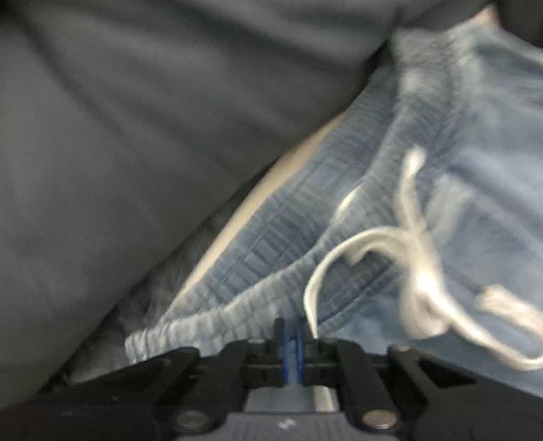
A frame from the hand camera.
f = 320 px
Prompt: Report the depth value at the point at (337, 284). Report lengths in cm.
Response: around 14.7cm

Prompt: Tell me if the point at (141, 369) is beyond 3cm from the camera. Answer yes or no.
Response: yes

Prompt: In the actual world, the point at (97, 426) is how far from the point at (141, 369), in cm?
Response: around 3.0cm

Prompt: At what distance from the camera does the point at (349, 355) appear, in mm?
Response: around 88mm

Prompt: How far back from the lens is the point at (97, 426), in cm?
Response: around 4.9cm

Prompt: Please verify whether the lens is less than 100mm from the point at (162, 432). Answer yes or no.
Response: yes

